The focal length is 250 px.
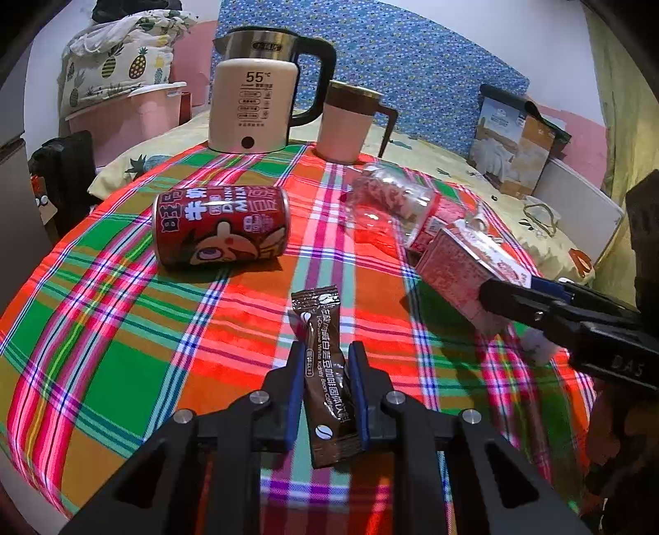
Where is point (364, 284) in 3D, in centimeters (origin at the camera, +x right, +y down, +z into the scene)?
(2.7, 0.1, 18.1)

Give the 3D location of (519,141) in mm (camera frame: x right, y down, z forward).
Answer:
(973, -714, 841)

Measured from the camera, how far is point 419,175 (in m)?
0.43

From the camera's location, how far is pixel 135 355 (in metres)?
0.10

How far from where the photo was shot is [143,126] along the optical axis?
634 millimetres

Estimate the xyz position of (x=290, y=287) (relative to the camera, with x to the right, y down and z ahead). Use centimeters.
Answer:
(-2.3, 0.2, 16.4)

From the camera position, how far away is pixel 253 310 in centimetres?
14.4

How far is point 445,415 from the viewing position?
0.07 m

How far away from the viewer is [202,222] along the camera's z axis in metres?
0.13

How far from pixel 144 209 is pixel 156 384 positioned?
0.18 meters

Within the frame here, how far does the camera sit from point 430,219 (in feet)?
0.61

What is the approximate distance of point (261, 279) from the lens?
0.16 metres

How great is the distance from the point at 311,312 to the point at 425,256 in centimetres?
7.8

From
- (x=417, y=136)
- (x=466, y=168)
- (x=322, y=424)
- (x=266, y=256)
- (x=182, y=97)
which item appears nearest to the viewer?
(x=322, y=424)

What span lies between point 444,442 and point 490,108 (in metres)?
1.66

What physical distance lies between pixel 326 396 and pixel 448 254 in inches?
4.07

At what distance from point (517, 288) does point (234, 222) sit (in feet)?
0.53

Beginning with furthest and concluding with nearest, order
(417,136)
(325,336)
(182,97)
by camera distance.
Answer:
(417,136), (182,97), (325,336)

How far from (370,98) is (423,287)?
0.30 metres

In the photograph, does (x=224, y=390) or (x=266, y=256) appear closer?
(x=224, y=390)

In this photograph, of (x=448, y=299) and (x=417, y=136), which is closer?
(x=448, y=299)

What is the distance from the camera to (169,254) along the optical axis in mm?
130
